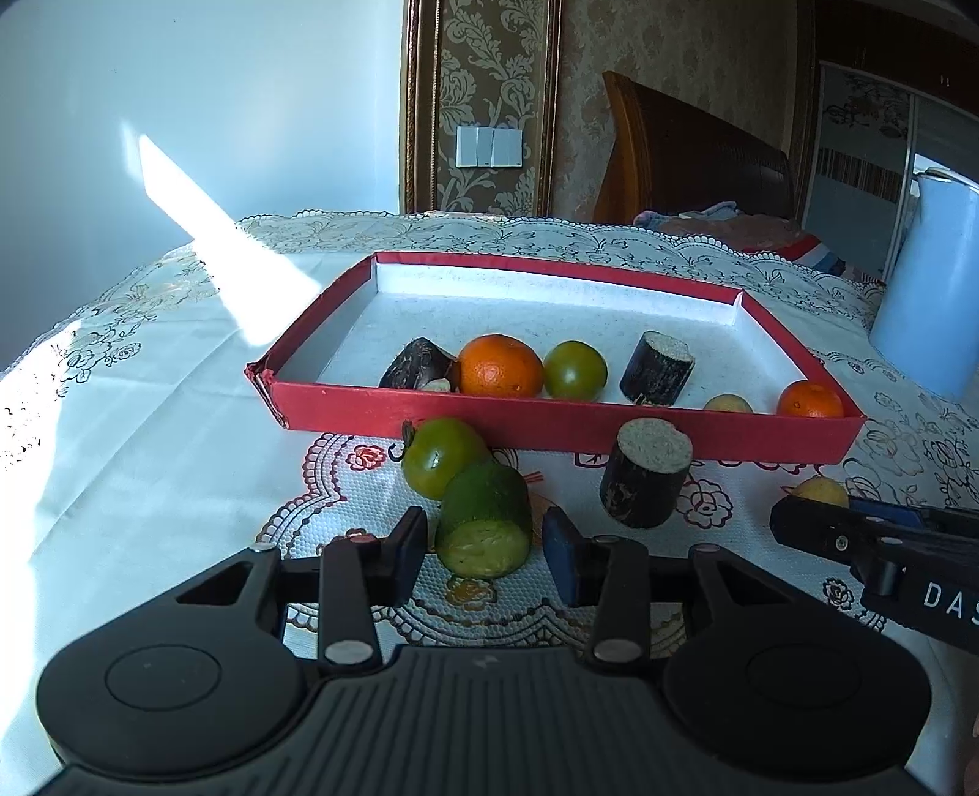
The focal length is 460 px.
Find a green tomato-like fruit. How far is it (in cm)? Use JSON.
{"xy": [444, 455], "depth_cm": 16.9}
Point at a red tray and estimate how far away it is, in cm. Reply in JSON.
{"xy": [551, 422], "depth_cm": 19.5}
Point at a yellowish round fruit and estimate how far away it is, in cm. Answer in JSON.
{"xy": [820, 490], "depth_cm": 14.6}
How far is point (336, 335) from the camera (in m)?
0.281
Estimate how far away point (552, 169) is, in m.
1.061
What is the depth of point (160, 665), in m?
0.047
